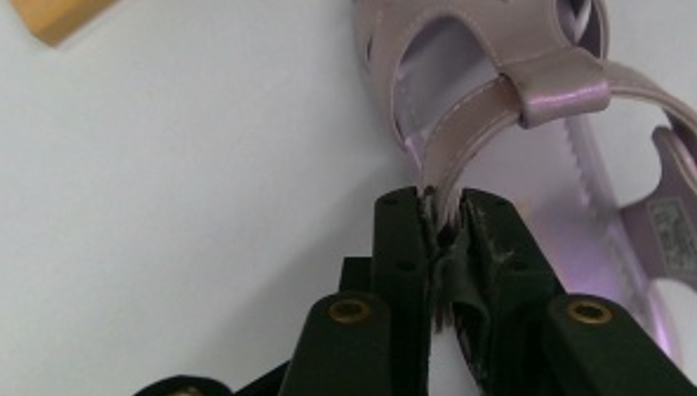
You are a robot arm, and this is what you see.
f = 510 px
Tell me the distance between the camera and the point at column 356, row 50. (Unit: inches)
about 7.0in
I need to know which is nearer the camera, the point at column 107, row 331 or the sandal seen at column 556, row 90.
the sandal seen at column 556, row 90
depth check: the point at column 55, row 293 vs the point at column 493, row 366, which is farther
the point at column 55, row 293
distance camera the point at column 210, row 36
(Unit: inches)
about 7.4in
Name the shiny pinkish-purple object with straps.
A sandal
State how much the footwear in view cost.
I can't tell what it cost from the photo.
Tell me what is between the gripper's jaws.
A strap of the sandal is between the gripper's jaws.
